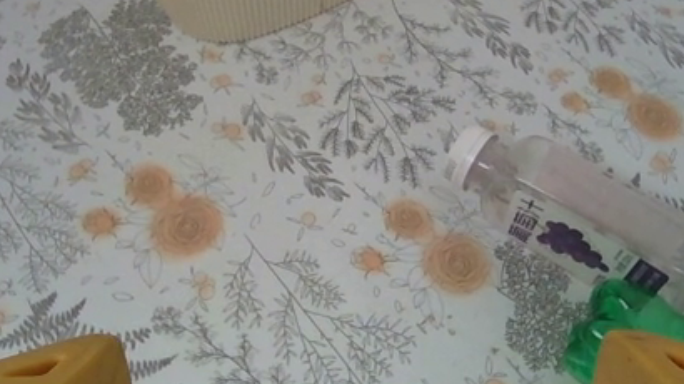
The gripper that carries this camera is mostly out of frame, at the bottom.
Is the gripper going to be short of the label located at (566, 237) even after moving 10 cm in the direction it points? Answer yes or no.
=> yes
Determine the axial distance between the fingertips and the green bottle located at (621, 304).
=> 19.9 cm
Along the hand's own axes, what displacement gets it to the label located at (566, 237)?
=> right by 12.0 cm, down by 15.5 cm and forward by 24.5 cm
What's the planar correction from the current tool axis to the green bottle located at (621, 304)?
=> right by 13.7 cm and down by 16.4 cm
